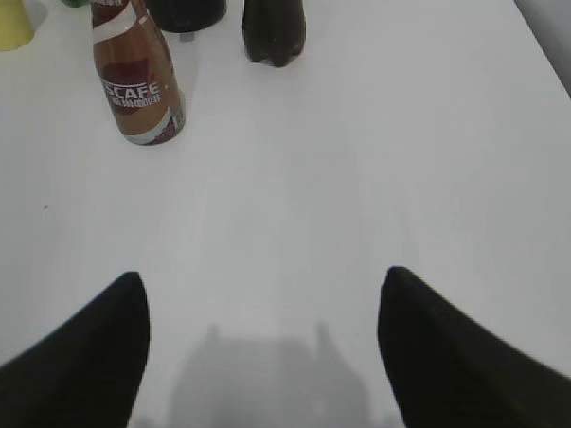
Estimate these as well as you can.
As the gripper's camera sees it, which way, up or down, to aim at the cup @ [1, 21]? up
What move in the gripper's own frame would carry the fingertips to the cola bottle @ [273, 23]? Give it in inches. 0.5 right / 2.1 up / 12.3 forward
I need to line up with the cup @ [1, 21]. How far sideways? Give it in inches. 9.3 left
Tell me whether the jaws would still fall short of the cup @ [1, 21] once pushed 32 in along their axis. Nope.
